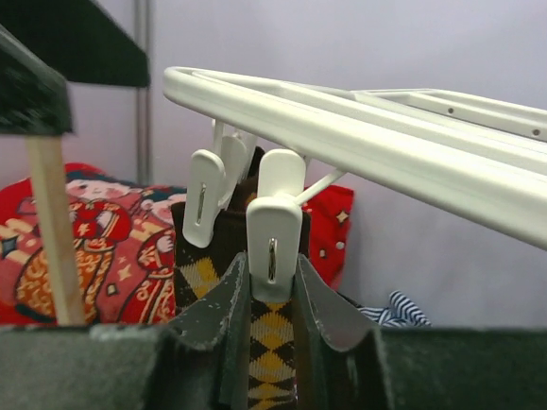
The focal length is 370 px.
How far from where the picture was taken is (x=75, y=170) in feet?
2.31

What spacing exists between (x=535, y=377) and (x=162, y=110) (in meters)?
0.91

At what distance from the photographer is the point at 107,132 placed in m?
0.84

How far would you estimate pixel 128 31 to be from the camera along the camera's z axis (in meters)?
0.79

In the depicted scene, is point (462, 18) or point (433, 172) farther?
point (462, 18)

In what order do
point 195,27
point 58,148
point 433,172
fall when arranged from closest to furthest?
1. point 433,172
2. point 58,148
3. point 195,27

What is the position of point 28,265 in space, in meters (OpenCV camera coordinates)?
(-0.342, 0.085, 0.514)

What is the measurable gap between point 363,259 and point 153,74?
0.61 meters

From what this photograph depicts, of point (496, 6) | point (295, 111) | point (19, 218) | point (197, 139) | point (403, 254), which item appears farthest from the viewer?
point (197, 139)

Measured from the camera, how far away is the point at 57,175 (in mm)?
291

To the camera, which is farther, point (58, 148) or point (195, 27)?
point (195, 27)

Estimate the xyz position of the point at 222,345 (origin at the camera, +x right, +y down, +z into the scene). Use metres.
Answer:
(-0.009, 0.024, 0.062)

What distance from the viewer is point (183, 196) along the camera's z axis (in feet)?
2.09

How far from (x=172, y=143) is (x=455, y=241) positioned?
64.5 cm

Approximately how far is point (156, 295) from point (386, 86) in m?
0.46

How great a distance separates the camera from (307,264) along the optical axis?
126 mm

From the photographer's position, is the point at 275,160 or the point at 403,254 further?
the point at 403,254

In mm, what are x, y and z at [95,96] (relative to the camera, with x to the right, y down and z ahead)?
(-376, -229, 787)

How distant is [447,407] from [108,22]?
148mm

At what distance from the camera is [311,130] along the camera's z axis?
0.366 feet

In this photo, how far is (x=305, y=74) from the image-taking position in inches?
25.06

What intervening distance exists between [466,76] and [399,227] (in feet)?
0.84

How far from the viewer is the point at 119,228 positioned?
1.847ft
